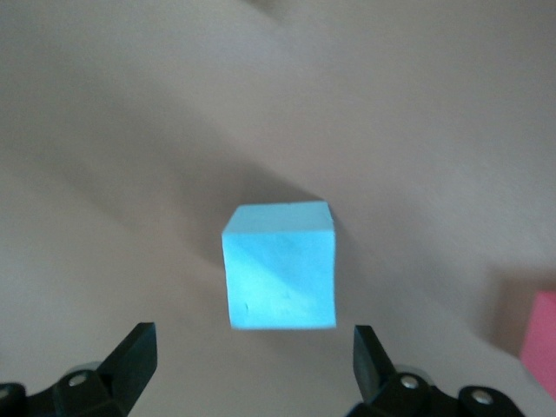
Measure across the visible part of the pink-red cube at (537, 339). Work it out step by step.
Physical size ≈ 6.0 cm
Edge pixels: (537, 294), (537, 380)
Size in the image = 380 - 294 = 86 px
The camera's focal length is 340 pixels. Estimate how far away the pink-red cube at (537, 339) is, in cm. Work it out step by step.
Depth = focal length * physical size / size in the image = 340 * 6.0 / 86 = 23.7 cm
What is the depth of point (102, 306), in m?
0.27
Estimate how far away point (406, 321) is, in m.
0.25
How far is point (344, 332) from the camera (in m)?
0.26
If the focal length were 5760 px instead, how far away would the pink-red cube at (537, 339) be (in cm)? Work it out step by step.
Depth = focal length * physical size / size in the image = 5760 * 6.0 / 86 = 401.9 cm
